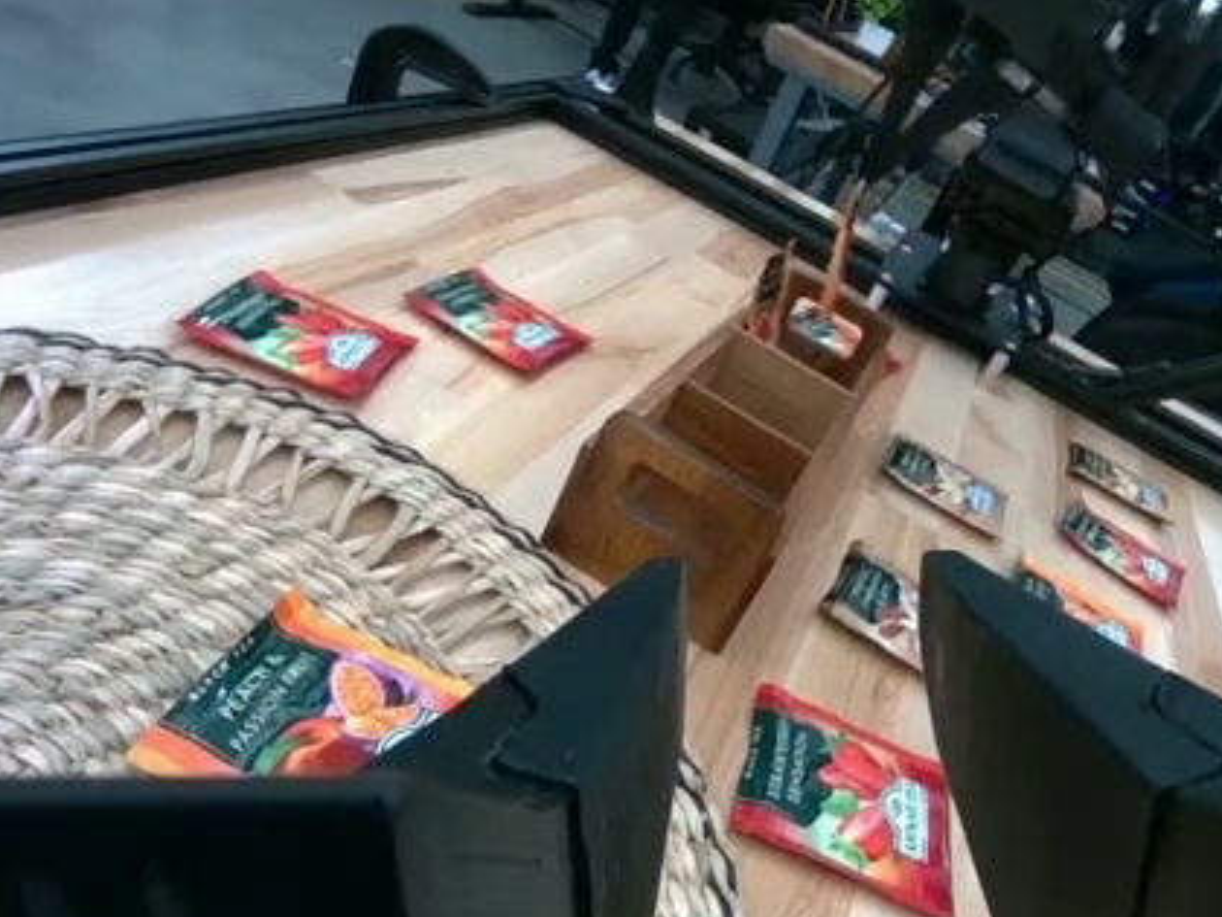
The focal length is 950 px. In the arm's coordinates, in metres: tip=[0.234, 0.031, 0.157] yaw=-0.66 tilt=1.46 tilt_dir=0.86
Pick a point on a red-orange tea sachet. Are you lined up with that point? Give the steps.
Red-orange tea sachet: at (263, 321)
Where the gripper would land if it went straight down: below the image
Gap right in the image ≈ -0.150 m
Gap up in the image ≈ 0.272 m
Image right, in the arm's axes = (cos(yaw), sin(yaw)) = (cos(-0.66), sin(-0.66)) = (0.790, -0.613)
Image up, in the arm's axes = (-sin(yaw), cos(yaw)) = (0.613, 0.790)
Move = gap right * image right + gap up * image up = -0.150 * (0.790, -0.613) + 0.272 * (0.613, 0.790) = (0.048, 0.307) m
Target = tip + move = (0.234, 0.031) + (0.048, 0.307) = (0.282, 0.338) m
Length of the move = sqrt(0.048^2 + 0.307^2) = 0.311 m
Lined up (within 0.02 m)? 0.311 >= 0.02, so no
